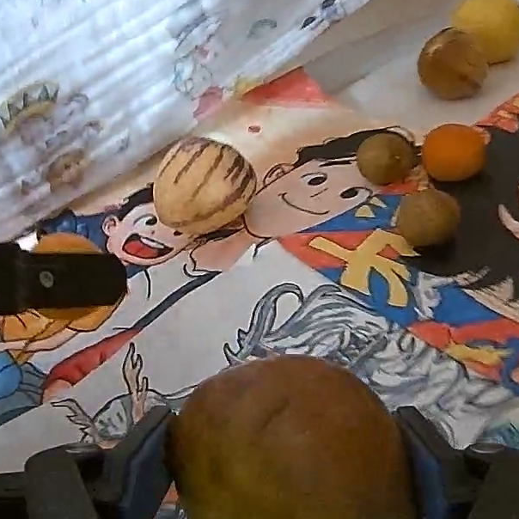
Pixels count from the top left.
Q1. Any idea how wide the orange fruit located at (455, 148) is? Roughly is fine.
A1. 32 millimeters

